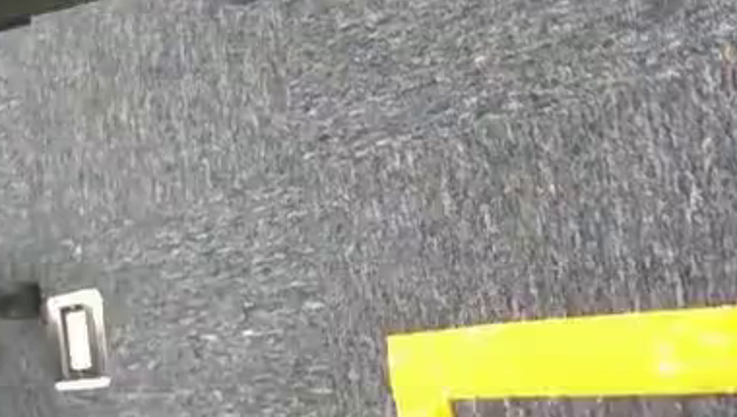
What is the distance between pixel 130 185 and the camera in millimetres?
969

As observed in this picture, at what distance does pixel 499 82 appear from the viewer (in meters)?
0.671

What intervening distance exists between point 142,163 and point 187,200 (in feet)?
0.288

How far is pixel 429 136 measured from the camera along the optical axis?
712mm

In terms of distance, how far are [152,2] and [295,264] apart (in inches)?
14.05

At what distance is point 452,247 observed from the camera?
0.698 m

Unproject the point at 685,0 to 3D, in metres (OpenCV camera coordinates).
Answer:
(0.219, -0.143, 0.581)

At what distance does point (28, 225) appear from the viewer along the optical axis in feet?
3.632

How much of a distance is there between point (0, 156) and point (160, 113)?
345mm

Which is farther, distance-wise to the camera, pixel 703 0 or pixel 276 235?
pixel 276 235

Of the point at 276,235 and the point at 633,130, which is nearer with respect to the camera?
the point at 633,130

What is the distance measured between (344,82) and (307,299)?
8.16 inches

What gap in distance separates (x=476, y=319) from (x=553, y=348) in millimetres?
70

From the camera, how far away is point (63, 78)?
105.0 cm

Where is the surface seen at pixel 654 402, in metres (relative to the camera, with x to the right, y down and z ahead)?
(0.201, 0.136, 0.593)

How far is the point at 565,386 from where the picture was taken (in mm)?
635

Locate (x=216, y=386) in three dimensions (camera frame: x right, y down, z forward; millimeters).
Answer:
(-161, 188, 890)

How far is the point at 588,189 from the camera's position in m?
0.625

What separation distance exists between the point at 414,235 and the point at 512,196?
10.0cm

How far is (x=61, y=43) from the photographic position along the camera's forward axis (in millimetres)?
1053

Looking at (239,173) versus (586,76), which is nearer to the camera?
(586,76)
